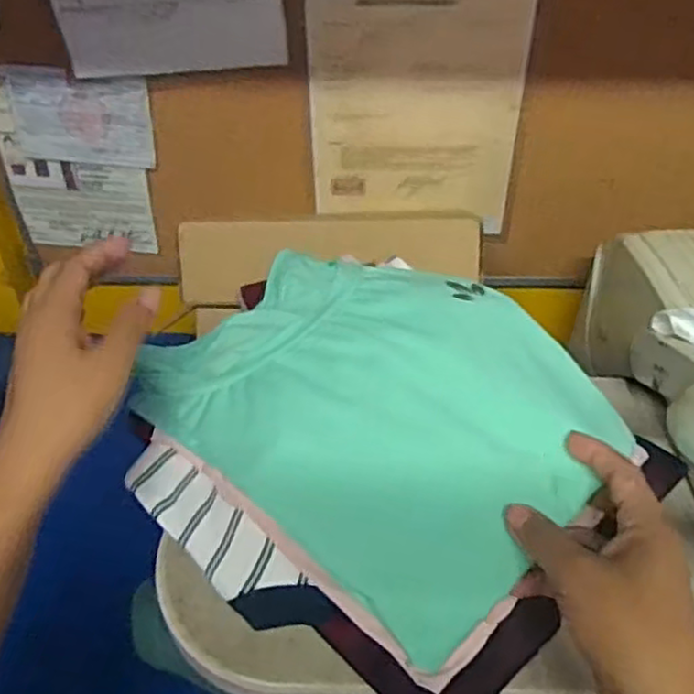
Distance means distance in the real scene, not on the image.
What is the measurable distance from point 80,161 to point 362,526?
580mm

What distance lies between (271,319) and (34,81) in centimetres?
43.0

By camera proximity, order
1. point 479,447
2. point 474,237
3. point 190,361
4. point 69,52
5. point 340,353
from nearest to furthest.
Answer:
point 479,447, point 340,353, point 190,361, point 474,237, point 69,52

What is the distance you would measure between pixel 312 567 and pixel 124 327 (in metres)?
0.162

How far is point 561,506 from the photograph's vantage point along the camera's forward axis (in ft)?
1.191

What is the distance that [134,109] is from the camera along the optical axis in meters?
0.712

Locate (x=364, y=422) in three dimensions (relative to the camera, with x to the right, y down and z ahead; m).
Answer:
(0.010, 0.041, 0.383)

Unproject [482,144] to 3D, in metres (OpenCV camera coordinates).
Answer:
(0.138, -0.207, 0.710)

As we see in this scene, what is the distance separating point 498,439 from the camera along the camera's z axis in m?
0.378

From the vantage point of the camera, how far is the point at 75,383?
0.342 metres

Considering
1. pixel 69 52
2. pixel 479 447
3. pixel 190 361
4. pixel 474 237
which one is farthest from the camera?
pixel 69 52

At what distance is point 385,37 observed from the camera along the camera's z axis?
65.1 cm

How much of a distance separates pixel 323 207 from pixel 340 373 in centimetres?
41.4

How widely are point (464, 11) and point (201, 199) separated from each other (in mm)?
356

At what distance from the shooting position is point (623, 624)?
0.909 feet

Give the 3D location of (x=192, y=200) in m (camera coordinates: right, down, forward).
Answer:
(-0.179, -0.169, 0.808)

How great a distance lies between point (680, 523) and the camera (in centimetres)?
50.1

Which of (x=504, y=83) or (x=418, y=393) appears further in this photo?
(x=504, y=83)

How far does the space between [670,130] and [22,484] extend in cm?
68.5

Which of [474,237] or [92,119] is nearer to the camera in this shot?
[474,237]

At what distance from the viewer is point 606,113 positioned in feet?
2.344

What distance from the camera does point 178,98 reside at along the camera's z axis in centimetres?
71.7

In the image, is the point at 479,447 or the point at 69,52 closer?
the point at 479,447
